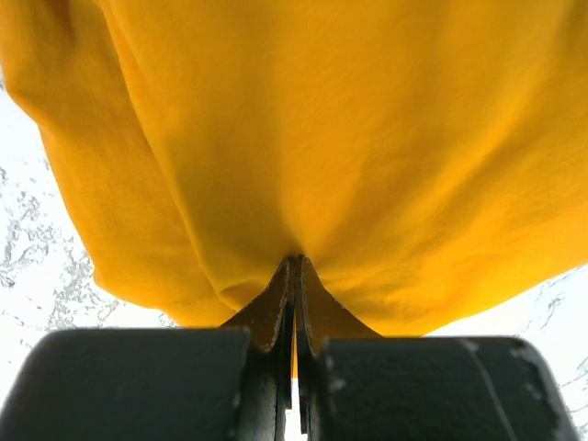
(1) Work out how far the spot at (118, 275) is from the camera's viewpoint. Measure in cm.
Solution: Around 14.5 centimetres.
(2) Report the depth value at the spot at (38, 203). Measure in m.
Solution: Around 0.136 metres.
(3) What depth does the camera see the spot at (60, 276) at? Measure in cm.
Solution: Around 14.9 centimetres.
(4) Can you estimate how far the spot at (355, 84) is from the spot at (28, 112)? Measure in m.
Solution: Around 0.111 metres.
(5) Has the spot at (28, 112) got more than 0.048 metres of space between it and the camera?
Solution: Yes.
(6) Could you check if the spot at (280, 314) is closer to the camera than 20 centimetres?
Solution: Yes.
